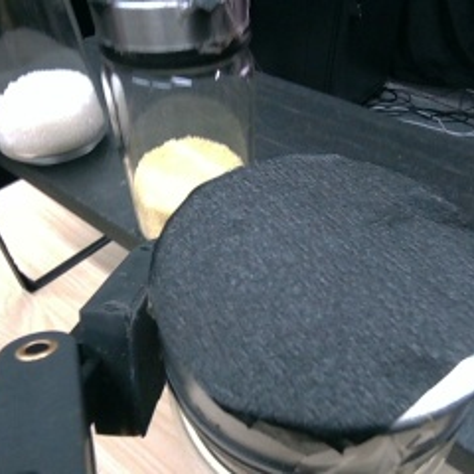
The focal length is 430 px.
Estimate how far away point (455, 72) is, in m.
2.052
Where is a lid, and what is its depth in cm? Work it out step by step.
Pixel: (147, 26)
Edge pixels: (95, 26), (247, 26)
Apparent size = 247 - 95 = 152 px
Real size ~ 5.1 cm
Depth = focal length * real size / apparent size = 430 * 5.1 / 152 = 14.4 cm
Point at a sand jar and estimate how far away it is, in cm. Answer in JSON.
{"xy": [16, 34], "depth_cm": 20.2}
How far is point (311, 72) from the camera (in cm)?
170.6
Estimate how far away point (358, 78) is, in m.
1.914
